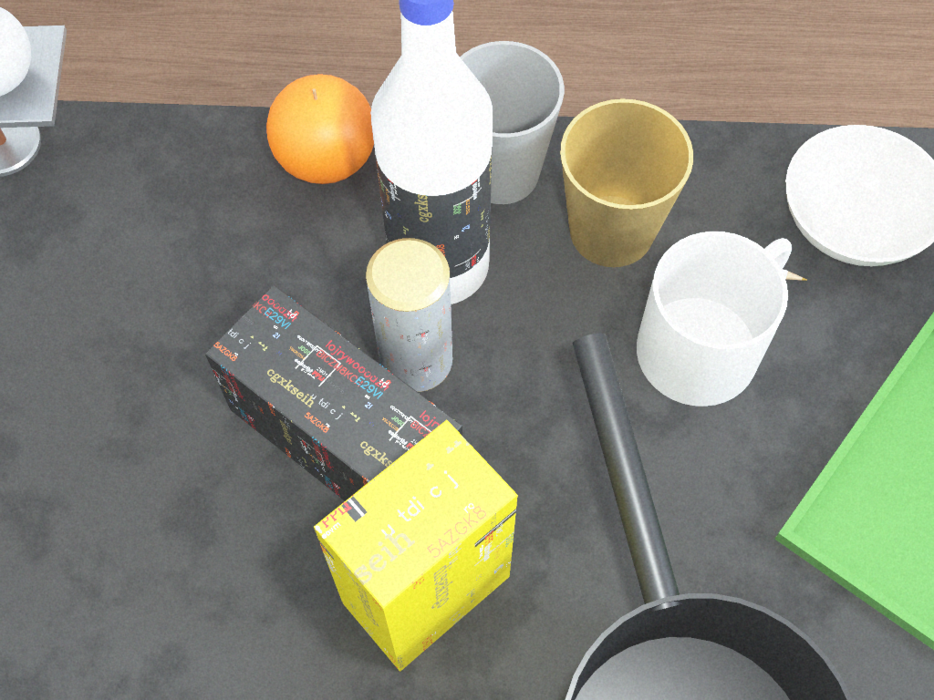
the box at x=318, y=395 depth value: 782 mm.
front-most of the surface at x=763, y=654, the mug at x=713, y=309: The surface at x=763, y=654.
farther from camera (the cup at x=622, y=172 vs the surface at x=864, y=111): The surface at x=864, y=111.
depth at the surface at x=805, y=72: 2053 mm.
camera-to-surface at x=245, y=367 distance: 791 mm.
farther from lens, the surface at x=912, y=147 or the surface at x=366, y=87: The surface at x=366, y=87.
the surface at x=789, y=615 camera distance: 815 mm.
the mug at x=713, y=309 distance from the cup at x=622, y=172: 125 mm.
